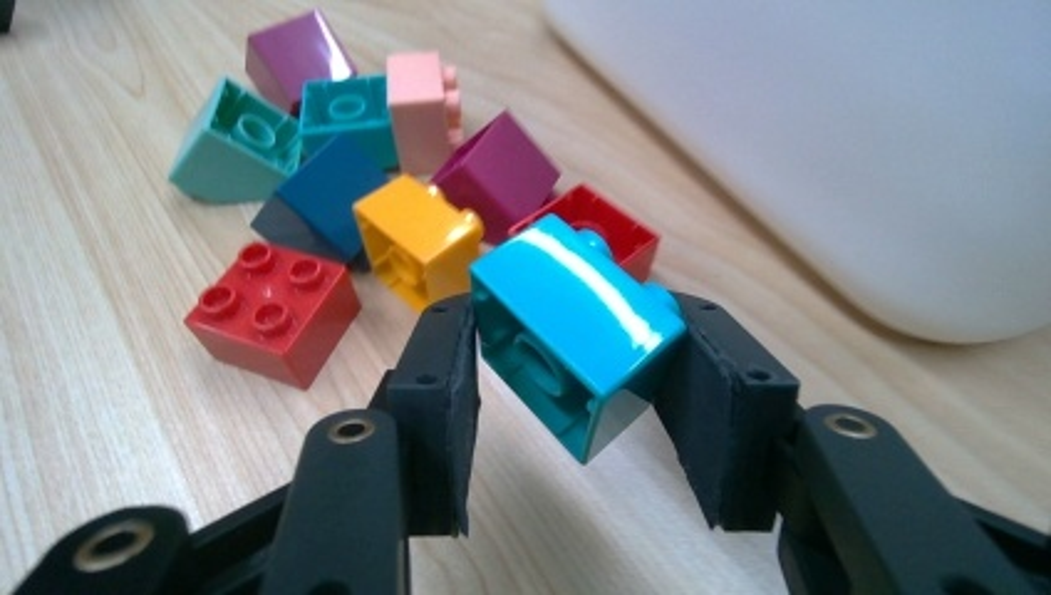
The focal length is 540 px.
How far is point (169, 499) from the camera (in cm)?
13.0
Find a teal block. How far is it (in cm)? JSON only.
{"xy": [241, 145], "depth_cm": 18.4}
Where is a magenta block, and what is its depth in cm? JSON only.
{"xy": [296, 55], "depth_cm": 21.1}
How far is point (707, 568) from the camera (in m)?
0.123
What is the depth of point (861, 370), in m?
0.154
